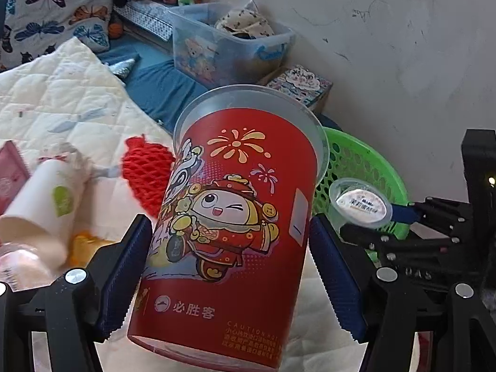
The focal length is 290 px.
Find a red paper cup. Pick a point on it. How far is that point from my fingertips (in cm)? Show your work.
Where the fingertips would meet: pixel (228, 220), depth ≈ 13.1 cm
Red paper cup: pixel (214, 301), depth ≈ 7.8 cm
Forward = object depth - fingertip depth = 7.8 - 13.1 = -5.3 cm
Right of the fingertips ≈ -0.4 cm
Down from the fingertips ≈ 1.2 cm
Straight-line distance = √(forward² + right² + down²) = √((-5.3)² + (-0.4)² + 1.2²) = 5.4 cm
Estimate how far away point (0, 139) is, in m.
0.312
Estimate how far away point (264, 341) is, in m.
0.075
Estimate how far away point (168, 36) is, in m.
1.196
